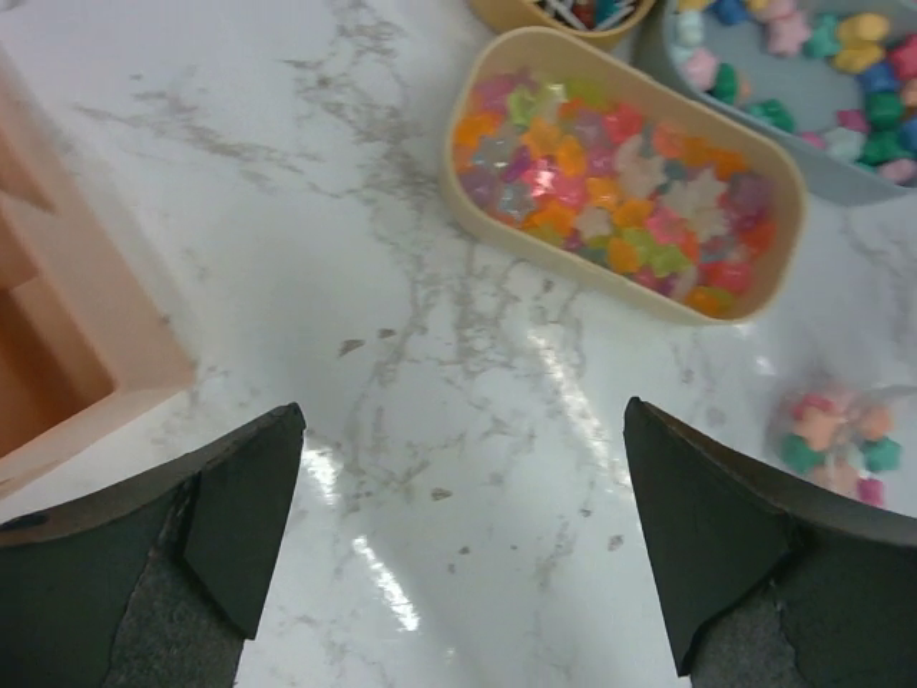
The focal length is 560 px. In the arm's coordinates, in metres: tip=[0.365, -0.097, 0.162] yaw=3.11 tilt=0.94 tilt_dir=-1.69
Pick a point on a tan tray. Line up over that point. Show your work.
Tan tray: pixel (75, 390)
Going straight down, the gripper lands at: (430, 396)
Offset right in the image ≈ -0.171 m
Offset up in the image ≈ 0.004 m
Image right, in the arm's axes = (cos(yaw), sin(yaw)) = (cos(3.11), sin(3.11)) = (-1.000, 0.032)
Image up, in the arm's axes = (-sin(yaw), cos(yaw)) = (-0.032, -1.000)
Move = offset right × image right + offset up × image up = -0.171 × (-1.000, 0.032) + 0.004 × (-0.032, -1.000) = (0.171, -0.009) m
New position = tip + move = (0.365, -0.097) + (0.171, -0.009) = (0.536, -0.106) m
Distance to move = √(0.171² + (-0.009)²) = 0.171 m
Lined up already (within 0.02 m)? 0.171 ≥ 0.02, so no
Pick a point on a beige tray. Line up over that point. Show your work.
Beige tray: pixel (549, 50)
Going straight down, the gripper lands at: (430, 396)
Offset right in the image ≈ 0.058 m
Offset up in the image ≈ 0.175 m
Image right, in the arm's axes = (cos(yaw), sin(yaw)) = (cos(3.11), sin(3.11)) = (-1.000, 0.032)
Image up, in the arm's axes = (-sin(yaw), cos(yaw)) = (-0.032, -1.000)
Move = offset right × image right + offset up × image up = 0.058 × (-1.000, 0.032) + 0.175 × (-0.032, -1.000) = (-0.064, -0.173) m
New position = tip + move = (0.365, -0.097) + (-0.064, -0.173) = (0.301, -0.270) m
Distance to move = √((-0.064)² + (-0.173)²) = 0.184 m
Lined up already (within 0.02 m)? 0.184 ≥ 0.02, so no
